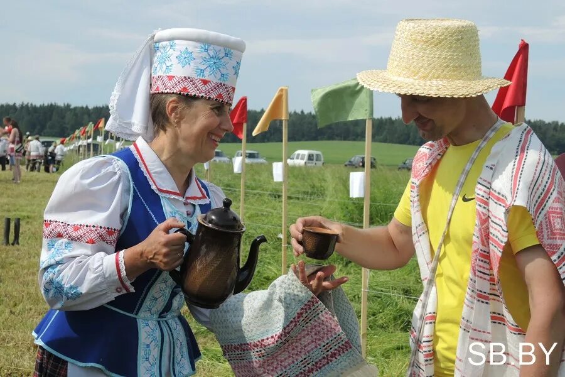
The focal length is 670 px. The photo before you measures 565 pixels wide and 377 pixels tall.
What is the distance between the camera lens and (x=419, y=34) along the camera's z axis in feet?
7.35

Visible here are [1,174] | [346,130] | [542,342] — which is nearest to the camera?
[542,342]

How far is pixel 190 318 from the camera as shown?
5.83 m

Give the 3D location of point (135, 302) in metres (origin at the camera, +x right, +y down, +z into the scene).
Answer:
(-0.48, 0.37, 2.17)

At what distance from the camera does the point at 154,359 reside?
2.19m

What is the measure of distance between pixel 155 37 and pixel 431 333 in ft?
4.65

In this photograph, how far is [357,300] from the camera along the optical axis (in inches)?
247

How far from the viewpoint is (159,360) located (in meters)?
2.21

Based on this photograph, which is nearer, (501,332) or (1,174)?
(501,332)

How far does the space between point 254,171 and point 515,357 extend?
15.2m

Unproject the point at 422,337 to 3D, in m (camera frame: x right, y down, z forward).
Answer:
(0.48, 0.51, 2.27)

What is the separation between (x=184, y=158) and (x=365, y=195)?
9.89 feet

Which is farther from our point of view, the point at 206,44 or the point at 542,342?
the point at 206,44

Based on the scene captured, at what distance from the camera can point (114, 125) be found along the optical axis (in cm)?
237

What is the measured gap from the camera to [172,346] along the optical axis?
227 centimetres

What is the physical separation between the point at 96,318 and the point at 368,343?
353 cm

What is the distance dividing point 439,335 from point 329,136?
56512mm

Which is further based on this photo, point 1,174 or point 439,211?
point 1,174

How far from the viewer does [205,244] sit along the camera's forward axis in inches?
82.9

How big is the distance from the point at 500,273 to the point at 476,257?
9 centimetres

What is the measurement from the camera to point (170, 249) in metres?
1.97

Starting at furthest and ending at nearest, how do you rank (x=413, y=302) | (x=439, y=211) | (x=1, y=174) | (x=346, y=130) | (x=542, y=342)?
(x=346, y=130), (x=1, y=174), (x=413, y=302), (x=439, y=211), (x=542, y=342)

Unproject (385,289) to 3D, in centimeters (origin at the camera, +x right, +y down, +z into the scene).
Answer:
(97, 95, 632)
